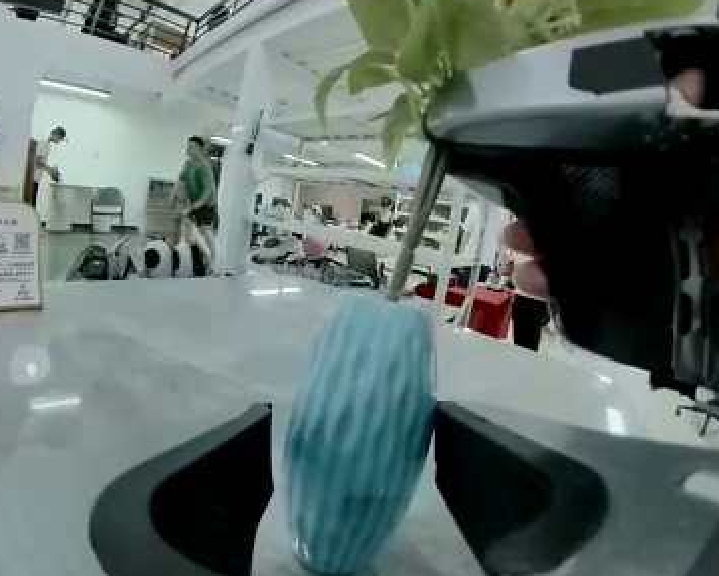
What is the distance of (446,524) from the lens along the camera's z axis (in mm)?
142

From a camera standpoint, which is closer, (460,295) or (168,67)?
(460,295)

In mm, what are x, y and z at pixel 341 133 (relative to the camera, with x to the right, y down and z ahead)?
(-156, -1325, 2411)

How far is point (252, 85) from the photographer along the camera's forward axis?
7.651 feet

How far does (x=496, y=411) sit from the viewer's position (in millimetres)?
258

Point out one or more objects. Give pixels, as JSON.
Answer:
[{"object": "blue vase", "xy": [357, 436]}]

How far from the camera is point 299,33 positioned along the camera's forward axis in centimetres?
203.2

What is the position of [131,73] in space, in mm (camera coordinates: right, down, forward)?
(-3265, -2970, 3075)

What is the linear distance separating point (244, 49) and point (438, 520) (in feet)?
11.53

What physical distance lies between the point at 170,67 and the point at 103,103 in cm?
124.0

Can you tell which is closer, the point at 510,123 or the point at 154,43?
the point at 510,123

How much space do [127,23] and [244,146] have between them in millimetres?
3706

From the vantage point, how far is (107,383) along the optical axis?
0.19 meters

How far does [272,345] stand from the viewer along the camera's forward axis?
32.5 cm

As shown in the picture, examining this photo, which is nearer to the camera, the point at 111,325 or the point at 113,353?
the point at 113,353

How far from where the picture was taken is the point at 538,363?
1.265ft

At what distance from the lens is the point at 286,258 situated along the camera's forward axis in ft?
7.52

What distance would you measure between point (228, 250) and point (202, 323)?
2.53 m
